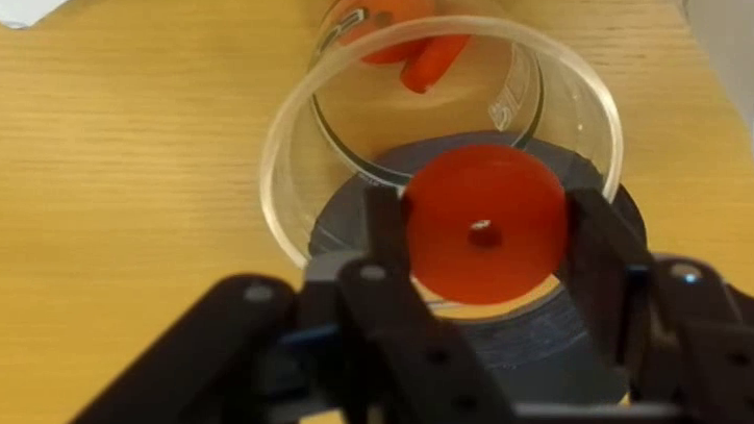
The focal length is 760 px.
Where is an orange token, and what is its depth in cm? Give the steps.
Location: (483, 197)
Edge pixels: (480, 146), (493, 303)
Size in pixels = sqrt((493 - 480)^2 + (303 - 146)^2) = 158 px
Real size: about 3.5 cm
Distance from the camera = focal length * real size / size in pixels = 760 * 3.5 / 158 = 16.8 cm
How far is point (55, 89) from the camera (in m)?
0.301
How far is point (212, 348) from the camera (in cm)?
10.5
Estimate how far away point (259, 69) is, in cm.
30.2
